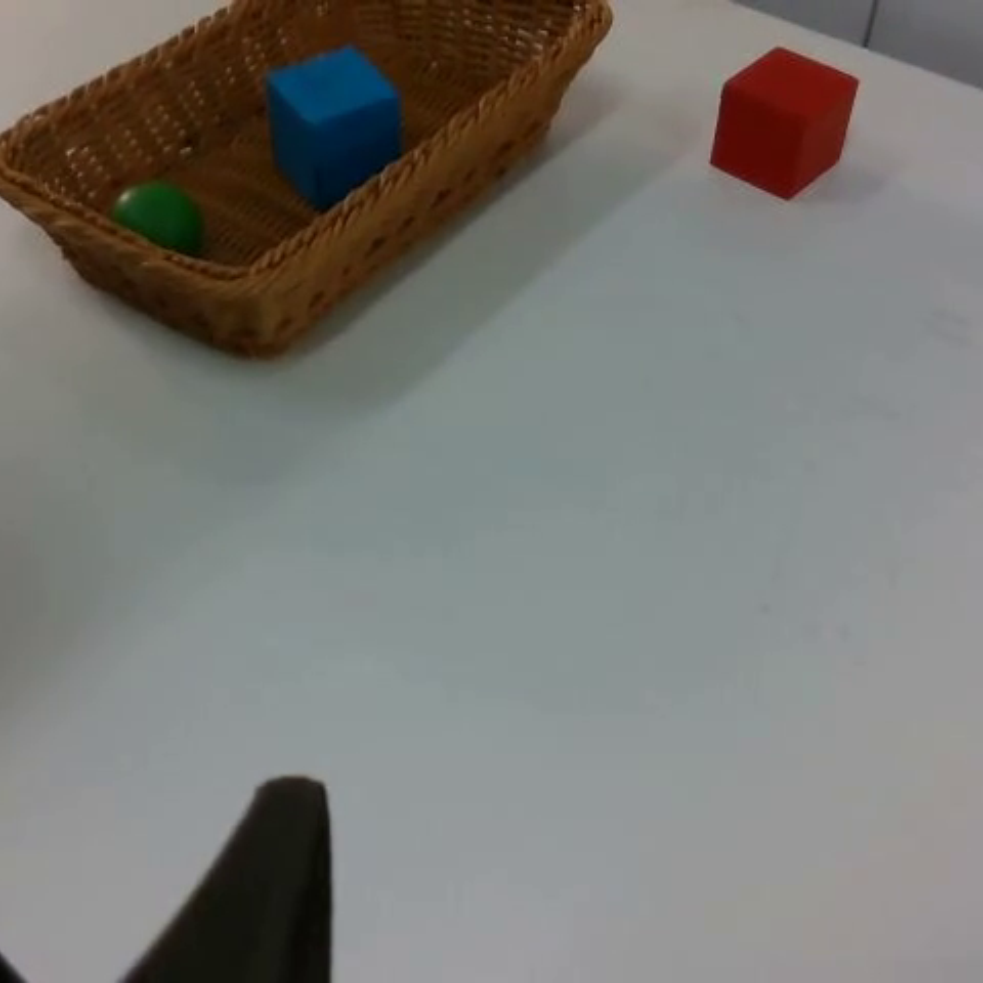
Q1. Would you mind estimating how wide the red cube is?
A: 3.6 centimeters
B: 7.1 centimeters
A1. B

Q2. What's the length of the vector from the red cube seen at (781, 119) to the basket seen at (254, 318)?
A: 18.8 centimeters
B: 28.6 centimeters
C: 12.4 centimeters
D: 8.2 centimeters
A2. B

